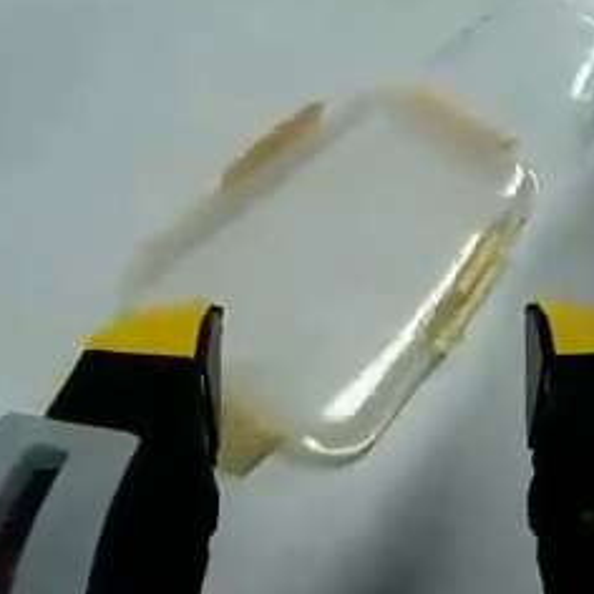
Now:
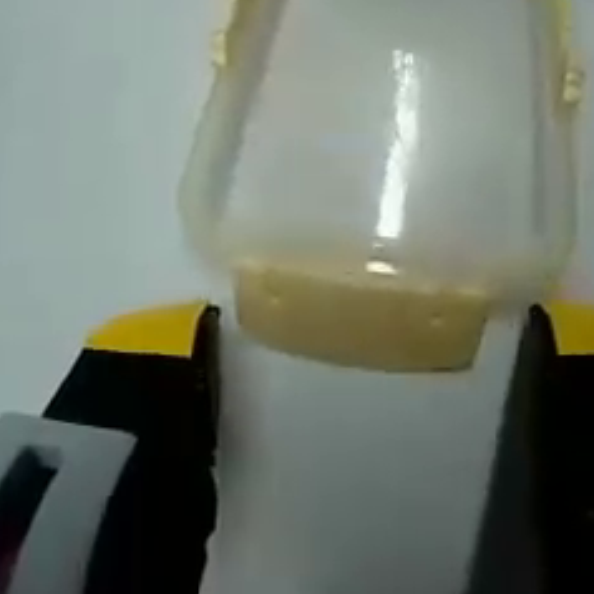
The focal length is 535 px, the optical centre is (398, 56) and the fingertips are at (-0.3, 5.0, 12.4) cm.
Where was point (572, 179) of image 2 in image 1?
[401, 405]
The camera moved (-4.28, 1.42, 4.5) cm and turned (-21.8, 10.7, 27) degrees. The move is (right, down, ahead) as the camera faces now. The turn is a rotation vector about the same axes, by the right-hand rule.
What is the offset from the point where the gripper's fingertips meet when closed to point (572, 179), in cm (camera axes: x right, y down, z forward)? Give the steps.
In image 1: (401, 405)
Lens distortion: too large to triangulate
Depth by eye: about 15.1 cm
Right of the camera: about 5.2 cm
Down from the camera: about 3.7 cm
From the fingertips = (right, down, depth) - fingertips = (5.2, 3.7, 15.1) - (-0.3, 5.0, 12.4) = (5.5, -1.3, 2.7) cm
Would closing now pinch that exact spot? no
